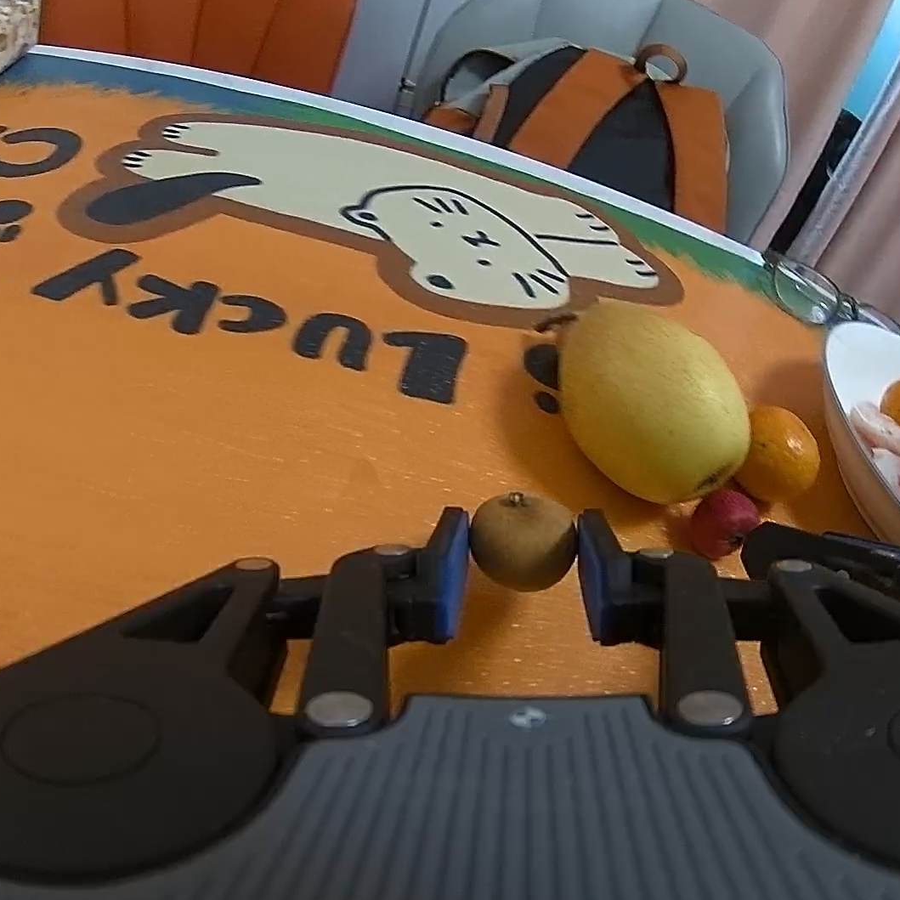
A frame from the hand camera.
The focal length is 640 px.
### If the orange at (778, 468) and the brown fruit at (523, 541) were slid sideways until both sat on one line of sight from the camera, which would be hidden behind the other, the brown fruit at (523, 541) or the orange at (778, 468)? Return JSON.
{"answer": "the orange"}

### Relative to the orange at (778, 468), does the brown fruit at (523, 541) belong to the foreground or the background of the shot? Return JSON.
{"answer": "the foreground"}

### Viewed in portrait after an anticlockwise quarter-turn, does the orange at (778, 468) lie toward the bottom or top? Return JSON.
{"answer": "top"}

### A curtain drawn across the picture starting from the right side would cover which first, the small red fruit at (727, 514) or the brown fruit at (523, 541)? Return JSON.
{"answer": "the small red fruit"}

